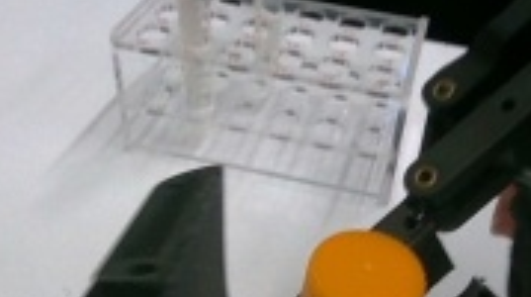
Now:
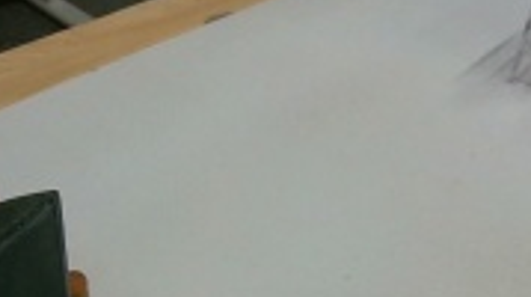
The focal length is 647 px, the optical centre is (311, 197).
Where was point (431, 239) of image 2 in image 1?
out of view
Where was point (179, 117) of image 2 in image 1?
out of view
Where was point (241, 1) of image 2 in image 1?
out of view
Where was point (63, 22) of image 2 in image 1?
out of view
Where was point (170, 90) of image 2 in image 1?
out of view
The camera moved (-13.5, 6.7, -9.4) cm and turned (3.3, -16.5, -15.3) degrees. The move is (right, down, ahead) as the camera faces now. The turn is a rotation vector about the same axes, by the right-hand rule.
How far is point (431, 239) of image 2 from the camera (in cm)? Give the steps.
Same point in image 1: out of view, so can't triangulate
Depth by eye: about 34.3 cm
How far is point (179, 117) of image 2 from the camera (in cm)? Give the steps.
Same point in image 1: out of view, so can't triangulate
Depth by eye: about 41.0 cm
